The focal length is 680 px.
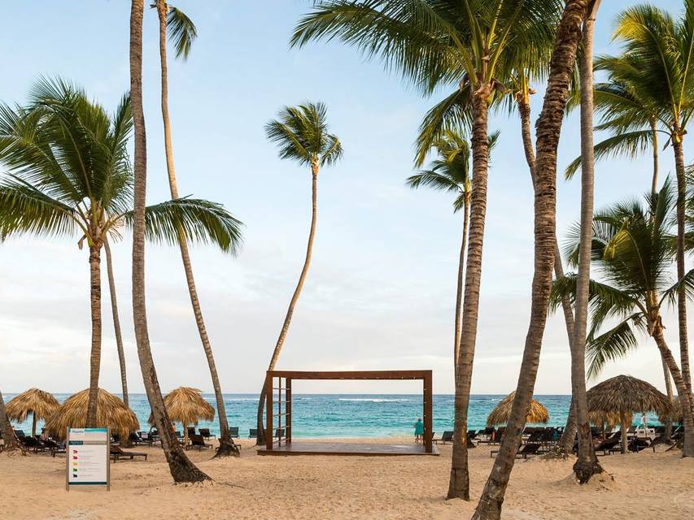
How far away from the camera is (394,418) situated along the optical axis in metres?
63.6

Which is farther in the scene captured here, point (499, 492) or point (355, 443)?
point (355, 443)

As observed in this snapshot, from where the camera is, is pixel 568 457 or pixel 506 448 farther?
pixel 568 457

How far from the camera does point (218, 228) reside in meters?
13.2

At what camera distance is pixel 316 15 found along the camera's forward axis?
9936 millimetres

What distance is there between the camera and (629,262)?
15.3 metres

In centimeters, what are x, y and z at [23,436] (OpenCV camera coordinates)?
(-1004, 549, 2091)

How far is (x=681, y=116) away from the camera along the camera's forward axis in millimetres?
15211

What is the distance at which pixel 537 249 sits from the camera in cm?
759

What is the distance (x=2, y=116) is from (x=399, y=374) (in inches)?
424

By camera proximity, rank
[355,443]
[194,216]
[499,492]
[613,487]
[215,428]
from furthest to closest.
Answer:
[215,428], [355,443], [194,216], [613,487], [499,492]

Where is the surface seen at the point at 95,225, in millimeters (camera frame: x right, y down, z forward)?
(-5306, -730, 14234)

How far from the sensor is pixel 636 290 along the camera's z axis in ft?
51.3

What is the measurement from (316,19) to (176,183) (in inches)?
357

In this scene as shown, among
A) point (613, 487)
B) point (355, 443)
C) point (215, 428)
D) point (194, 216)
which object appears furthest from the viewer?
point (215, 428)

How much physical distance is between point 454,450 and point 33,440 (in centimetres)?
1374

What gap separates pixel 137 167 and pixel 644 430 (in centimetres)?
1975

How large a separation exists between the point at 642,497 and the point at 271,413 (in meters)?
9.68

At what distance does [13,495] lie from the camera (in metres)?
10.0

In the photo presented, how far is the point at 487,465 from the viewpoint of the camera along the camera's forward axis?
47.6ft

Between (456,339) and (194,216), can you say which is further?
(456,339)

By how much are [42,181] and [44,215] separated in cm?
77

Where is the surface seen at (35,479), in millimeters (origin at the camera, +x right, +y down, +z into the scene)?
(-5577, 3938, 12069)
